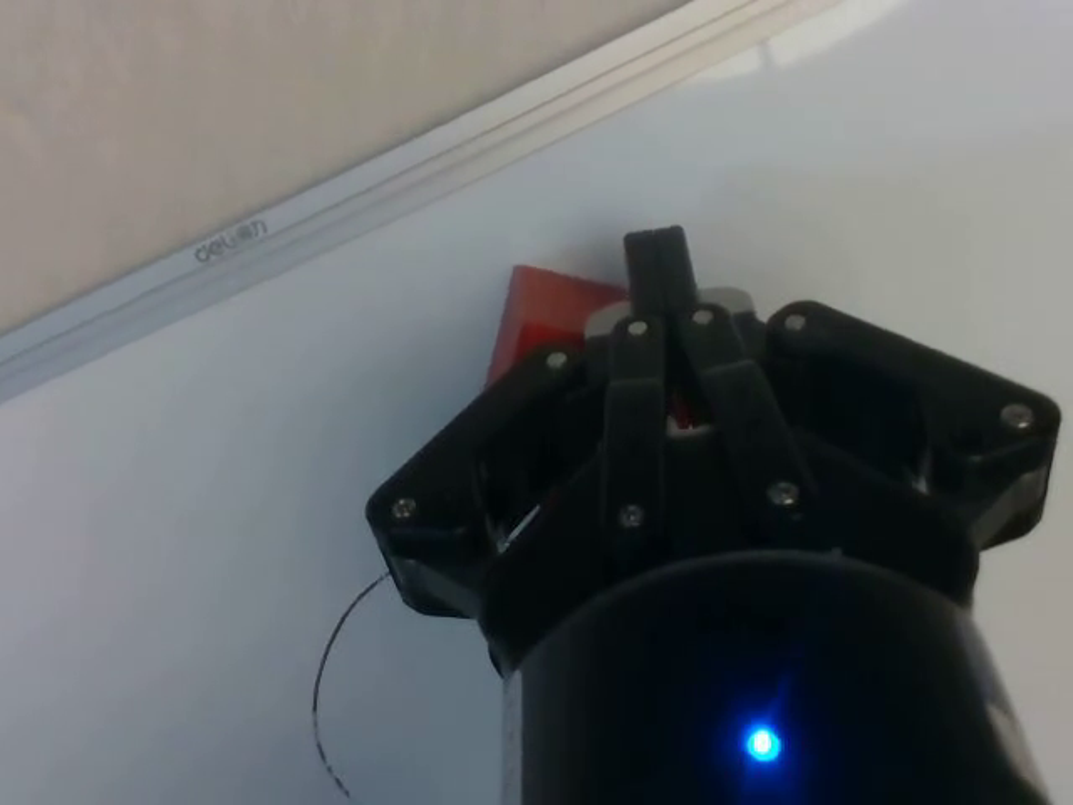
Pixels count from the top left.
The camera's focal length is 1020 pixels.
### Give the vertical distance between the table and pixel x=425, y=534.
Its height is 5.5in.

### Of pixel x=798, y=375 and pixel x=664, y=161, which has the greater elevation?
It's pixel x=798, y=375.

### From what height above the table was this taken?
The camera is at 10.8in.

